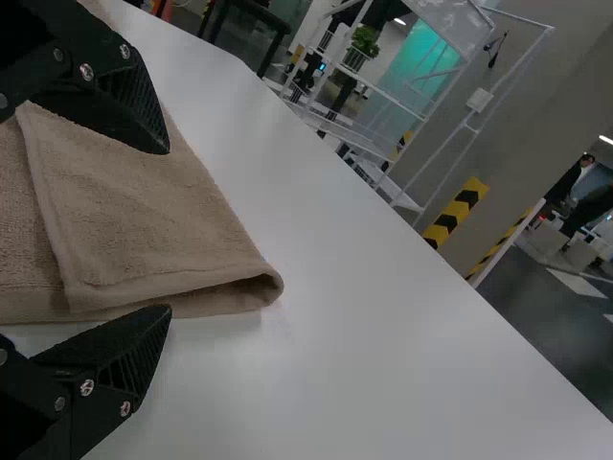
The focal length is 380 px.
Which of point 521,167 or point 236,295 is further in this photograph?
point 521,167

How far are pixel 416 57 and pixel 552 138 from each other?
43.25 inches

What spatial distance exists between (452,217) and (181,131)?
2091 mm

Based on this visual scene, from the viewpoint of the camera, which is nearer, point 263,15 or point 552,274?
point 263,15

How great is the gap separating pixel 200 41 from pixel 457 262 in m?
2.26

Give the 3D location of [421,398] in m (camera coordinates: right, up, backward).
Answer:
(0.084, -0.130, -0.285)

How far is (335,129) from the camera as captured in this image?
202.8 cm

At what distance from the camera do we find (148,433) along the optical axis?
0.16 m

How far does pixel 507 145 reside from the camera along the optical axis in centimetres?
208.4

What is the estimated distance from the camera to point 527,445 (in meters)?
0.30

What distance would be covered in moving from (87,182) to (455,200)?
2253 millimetres

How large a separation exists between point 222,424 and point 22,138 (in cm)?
24.2

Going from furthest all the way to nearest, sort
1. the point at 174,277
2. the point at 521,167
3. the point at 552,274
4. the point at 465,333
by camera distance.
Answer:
the point at 552,274 → the point at 521,167 → the point at 465,333 → the point at 174,277

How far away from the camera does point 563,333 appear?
3.59 m

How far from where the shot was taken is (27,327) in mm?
173

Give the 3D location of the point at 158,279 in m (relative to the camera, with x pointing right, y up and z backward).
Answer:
(-0.090, -0.030, -0.222)

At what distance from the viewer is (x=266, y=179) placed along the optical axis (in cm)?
47.2

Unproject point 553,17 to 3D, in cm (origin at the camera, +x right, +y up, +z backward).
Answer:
(128.0, 111.3, -197.6)

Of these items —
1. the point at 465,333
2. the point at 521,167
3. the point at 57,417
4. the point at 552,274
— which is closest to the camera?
the point at 57,417

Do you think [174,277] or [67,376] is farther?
[174,277]

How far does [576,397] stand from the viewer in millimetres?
423

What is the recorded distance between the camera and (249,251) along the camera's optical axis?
29.0 centimetres

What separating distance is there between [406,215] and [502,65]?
3.334ft
